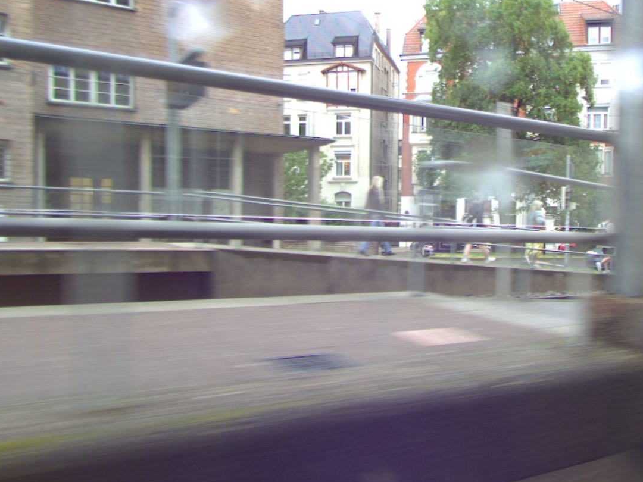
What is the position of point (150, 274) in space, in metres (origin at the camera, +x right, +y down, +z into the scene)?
(-2.79, 0.53, 10.00)

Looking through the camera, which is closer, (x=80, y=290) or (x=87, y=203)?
(x=87, y=203)

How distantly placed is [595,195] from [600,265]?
32cm

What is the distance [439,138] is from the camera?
29.2 m

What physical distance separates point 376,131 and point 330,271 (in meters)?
47.1

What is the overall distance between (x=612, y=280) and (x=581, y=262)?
0.85 feet

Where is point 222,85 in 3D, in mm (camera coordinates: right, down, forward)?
(-283, -438, 1739)

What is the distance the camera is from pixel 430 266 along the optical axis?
39.7 feet

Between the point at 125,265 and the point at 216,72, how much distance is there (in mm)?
8034

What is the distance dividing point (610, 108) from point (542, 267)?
1170 centimetres

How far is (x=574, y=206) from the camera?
248cm

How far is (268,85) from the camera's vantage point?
1727mm

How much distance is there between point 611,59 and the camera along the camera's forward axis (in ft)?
8.30

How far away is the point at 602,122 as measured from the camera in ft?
8.07

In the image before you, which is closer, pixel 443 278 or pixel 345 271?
pixel 345 271

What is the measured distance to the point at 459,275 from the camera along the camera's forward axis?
491 inches

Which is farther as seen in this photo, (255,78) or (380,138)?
(380,138)

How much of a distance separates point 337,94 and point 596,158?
1322 mm

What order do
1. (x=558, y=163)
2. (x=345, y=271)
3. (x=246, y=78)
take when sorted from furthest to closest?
(x=558, y=163), (x=345, y=271), (x=246, y=78)

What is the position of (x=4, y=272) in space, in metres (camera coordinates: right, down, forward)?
(-4.62, 0.43, 9.06)

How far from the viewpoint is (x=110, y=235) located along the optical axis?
1.53 meters

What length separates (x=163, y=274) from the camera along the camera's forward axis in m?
10.1

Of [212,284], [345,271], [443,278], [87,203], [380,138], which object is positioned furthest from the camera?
[380,138]
